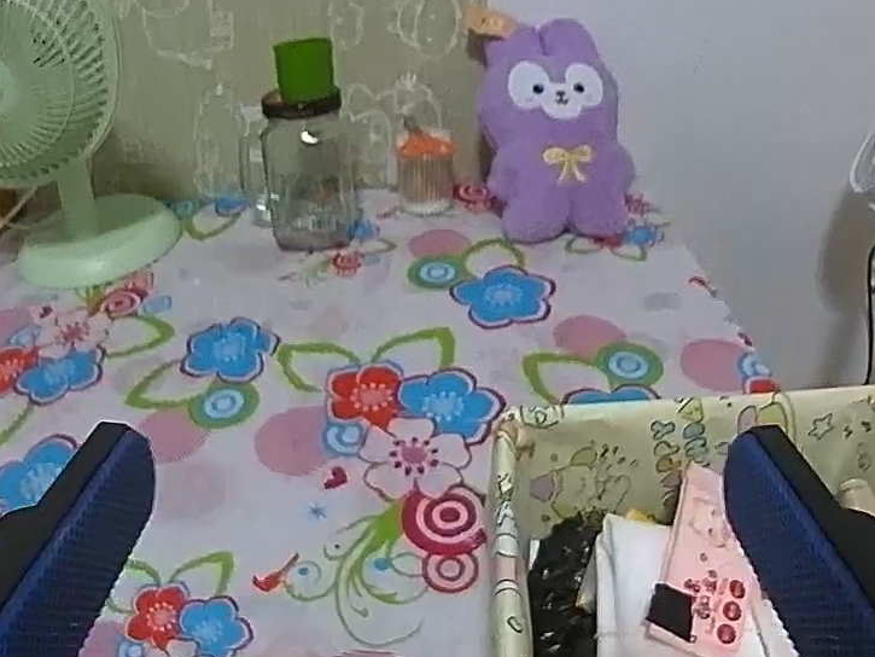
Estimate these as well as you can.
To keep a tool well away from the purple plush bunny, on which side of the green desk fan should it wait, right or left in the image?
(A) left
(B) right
A

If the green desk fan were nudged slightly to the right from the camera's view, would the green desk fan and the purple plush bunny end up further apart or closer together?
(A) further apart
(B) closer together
B

